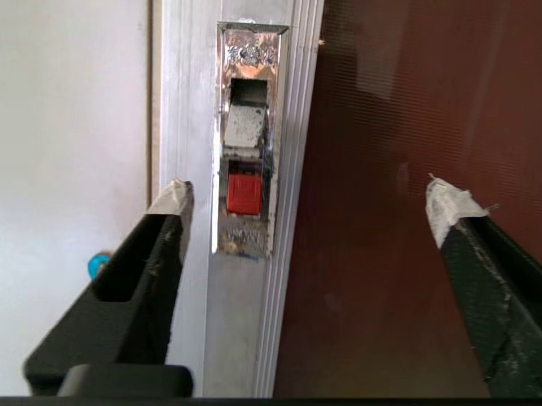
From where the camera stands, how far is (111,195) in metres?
0.428

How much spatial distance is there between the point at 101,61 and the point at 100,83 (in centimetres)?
2.3

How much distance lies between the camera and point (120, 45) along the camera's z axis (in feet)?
1.241

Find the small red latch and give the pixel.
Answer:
[244,193]

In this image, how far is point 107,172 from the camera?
0.421 m

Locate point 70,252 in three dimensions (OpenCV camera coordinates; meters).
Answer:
(-0.253, 0.063, 0.459)

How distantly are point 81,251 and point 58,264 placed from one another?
39mm

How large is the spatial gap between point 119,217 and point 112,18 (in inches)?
8.53

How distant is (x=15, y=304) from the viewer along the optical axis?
49.6 cm

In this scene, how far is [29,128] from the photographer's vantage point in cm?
41.9

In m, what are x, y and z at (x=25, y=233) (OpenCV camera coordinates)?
(-0.310, 0.039, 0.461)

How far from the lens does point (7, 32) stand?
38.9cm

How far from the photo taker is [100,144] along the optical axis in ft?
1.354

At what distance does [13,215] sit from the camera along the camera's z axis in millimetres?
456

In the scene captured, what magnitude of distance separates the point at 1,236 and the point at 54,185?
0.367 feet
